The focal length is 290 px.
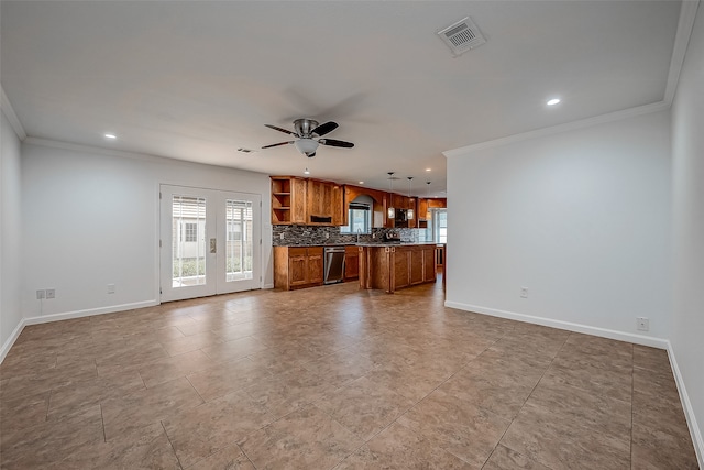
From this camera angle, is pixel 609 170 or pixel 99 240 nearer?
pixel 609 170

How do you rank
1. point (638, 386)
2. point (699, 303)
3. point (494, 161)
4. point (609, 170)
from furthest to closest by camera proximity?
point (494, 161) → point (609, 170) → point (638, 386) → point (699, 303)

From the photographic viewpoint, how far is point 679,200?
95.0 inches

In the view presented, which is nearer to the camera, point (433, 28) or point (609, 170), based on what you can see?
point (433, 28)

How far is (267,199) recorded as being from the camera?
641 centimetres

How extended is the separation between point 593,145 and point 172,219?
631 cm

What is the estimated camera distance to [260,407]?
2002mm

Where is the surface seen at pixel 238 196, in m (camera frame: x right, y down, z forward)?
(-2.34, -0.79, 5.92)

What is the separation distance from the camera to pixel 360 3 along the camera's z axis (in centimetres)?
168

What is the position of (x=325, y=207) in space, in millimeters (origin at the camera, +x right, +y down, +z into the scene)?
(-671, -685, 7168)

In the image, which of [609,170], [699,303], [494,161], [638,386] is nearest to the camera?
[699,303]

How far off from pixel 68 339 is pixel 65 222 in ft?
5.98

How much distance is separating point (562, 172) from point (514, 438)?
3197mm

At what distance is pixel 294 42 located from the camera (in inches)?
79.1

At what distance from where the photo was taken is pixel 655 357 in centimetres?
277

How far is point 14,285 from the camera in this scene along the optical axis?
341cm

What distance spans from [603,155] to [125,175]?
6665 mm

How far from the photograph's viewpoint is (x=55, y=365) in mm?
2662

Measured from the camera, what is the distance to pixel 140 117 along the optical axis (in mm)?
3264

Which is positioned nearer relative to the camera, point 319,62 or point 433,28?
point 433,28

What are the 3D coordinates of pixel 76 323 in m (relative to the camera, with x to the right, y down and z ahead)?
(-3.80, 1.21, 3.97)

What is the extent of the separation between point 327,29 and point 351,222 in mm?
6675

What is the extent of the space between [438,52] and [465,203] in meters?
2.74
